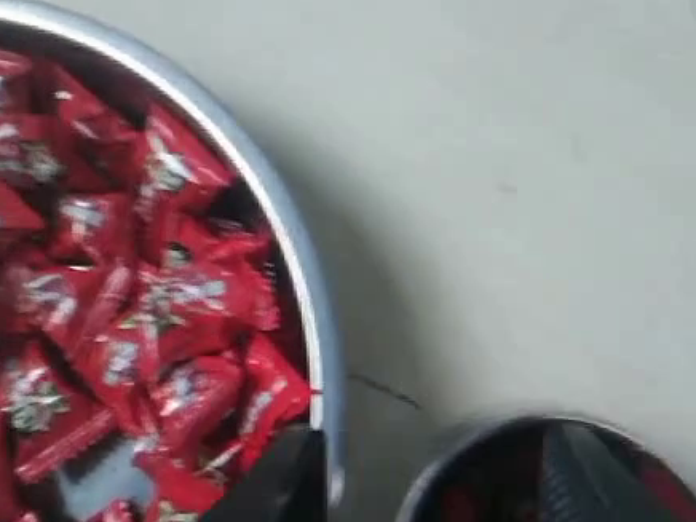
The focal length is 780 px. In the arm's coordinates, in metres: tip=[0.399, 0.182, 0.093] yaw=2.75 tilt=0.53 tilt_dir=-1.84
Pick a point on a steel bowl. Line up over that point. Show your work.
Steel bowl: pixel (130, 74)
Where the gripper would land: (445, 463)
Offset right in the picture ~ -0.091 m
Offset up in the picture ~ 0.101 m
Picture right, in the arm's axes = (cos(yaw), sin(yaw)) = (cos(2.75), sin(2.75)) = (-0.924, 0.382)
Picture up, in the arm's axes = (-sin(yaw), cos(yaw)) = (-0.382, -0.924)
Move = offset right * picture right + offset up * picture up = -0.091 * (-0.924, 0.382) + 0.101 * (-0.382, -0.924) = (0.046, -0.128) m
Target = tip + move = (0.399, 0.182) + (0.046, -0.128) = (0.445, 0.054) m
Distance to move = sqrt(0.046**2 + (-0.128)**2) = 0.136 m
Lined up already (within 0.02 m)? 0.136 >= 0.02, so no
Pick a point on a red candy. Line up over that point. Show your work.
Red candy: pixel (55, 423)
Where the gripper would land: (445, 463)
Offset right in the picture ~ -0.110 m
Offset up in the picture ~ 0.005 m
Picture right, in the arm's axes = (cos(yaw), sin(yaw)) = (cos(2.75), sin(2.75)) = (-0.924, 0.382)
Picture up, in the arm's axes = (-sin(yaw), cos(yaw)) = (-0.382, -0.924)
Move = offset right * picture right + offset up * picture up = -0.110 * (-0.924, 0.382) + 0.005 * (-0.382, -0.924) = (0.100, -0.047) m
Target = tip + move = (0.399, 0.182) + (0.100, -0.047) = (0.499, 0.135) m
Distance to move = sqrt(0.100**2 + (-0.047)**2) = 0.110 m
Lined up already (within 0.02 m)? 0.110 >= 0.02, so no
